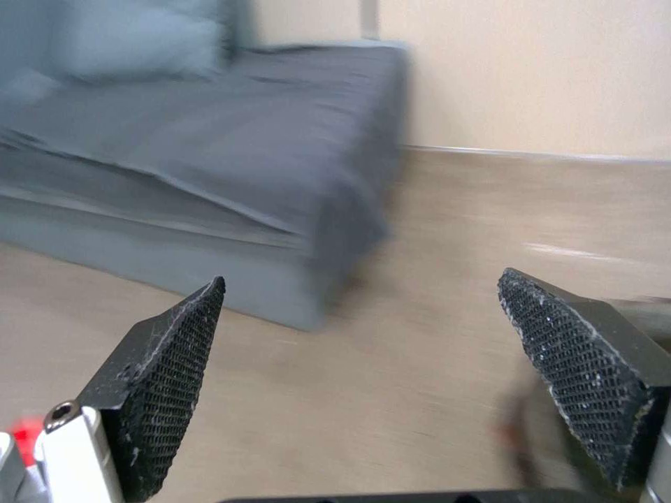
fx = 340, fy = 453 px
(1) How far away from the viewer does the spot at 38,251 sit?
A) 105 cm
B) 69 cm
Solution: A
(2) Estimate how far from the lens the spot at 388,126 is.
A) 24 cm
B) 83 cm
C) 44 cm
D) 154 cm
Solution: B
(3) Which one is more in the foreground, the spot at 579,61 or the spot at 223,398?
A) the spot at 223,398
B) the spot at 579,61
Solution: A
